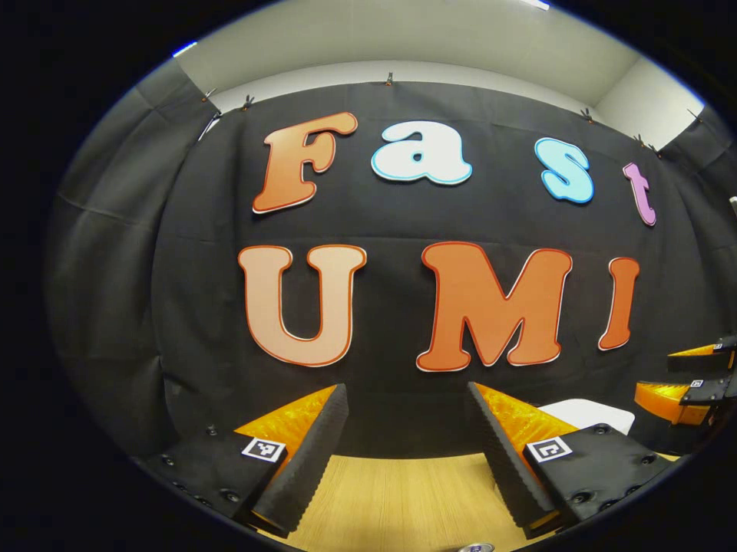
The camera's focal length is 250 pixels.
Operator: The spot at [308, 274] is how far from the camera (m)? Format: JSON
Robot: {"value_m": 0.579}
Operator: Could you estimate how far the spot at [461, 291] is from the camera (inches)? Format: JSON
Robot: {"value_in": 20.4}
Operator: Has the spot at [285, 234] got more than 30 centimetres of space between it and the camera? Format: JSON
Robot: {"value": true}
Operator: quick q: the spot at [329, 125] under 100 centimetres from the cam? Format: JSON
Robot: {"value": true}
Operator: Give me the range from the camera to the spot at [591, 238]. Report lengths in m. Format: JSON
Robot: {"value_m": 0.451}
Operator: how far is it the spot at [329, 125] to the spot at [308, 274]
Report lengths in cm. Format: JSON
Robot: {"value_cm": 49.4}
